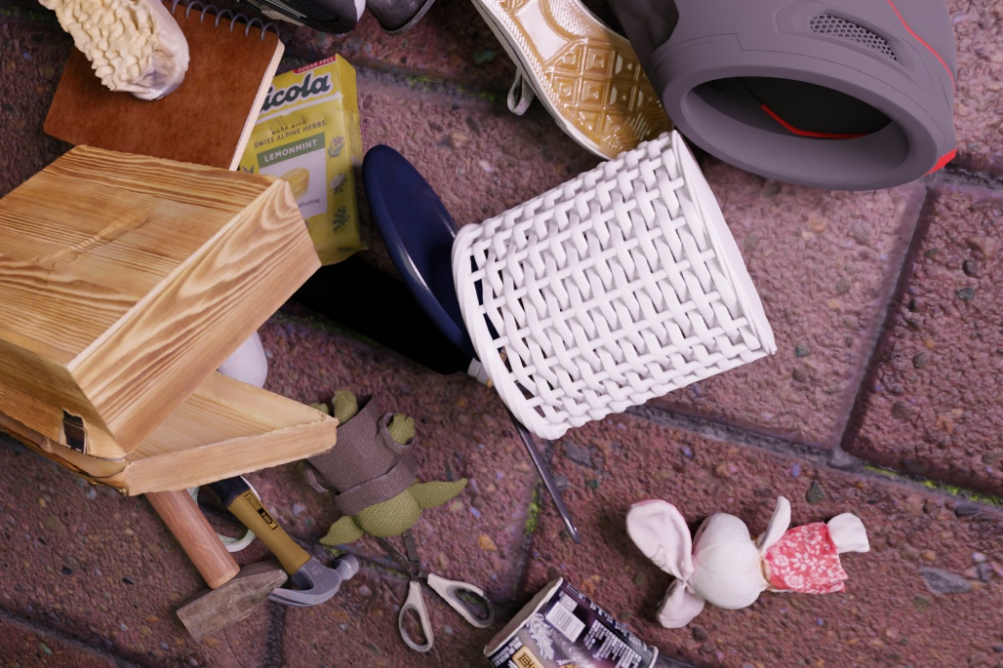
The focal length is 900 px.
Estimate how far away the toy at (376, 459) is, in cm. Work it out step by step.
Edges: (306, 478), (467, 479)
Real size across the line of sight ≈ 15.8 cm
Apparent size = sqrt((467 - 306)^2 + (479 - 478)^2) = 161 px
Depth = focal length * real size / apparent size = 900 * 15.8 / 161 = 88.3 cm
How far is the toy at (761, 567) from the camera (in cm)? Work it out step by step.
Edges: (654, 564), (859, 518)
Real size across the line of sight ≈ 18.3 cm
Apparent size = sqrt((859 - 654)^2 + (564 - 518)^2) = 210 px
Depth = focal length * real size / apparent size = 900 * 18.3 / 210 = 78.4 cm
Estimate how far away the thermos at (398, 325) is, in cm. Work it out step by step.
Edges: (301, 286), (481, 376)
Real size across the line of sight ≈ 18.9 cm
Apparent size = sqrt((481 - 301)^2 + (376 - 286)^2) = 201 px
Depth = focal length * real size / apparent size = 900 * 18.9 / 201 = 84.6 cm
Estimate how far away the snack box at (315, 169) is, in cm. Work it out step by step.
Edges: (307, 64), (324, 265)
Real size across the line of sight ≈ 18.4 cm
Apparent size = sqrt((324 - 307)^2 + (265 - 64)^2) = 202 px
Depth = focal length * real size / apparent size = 900 * 18.4 / 202 = 82.0 cm
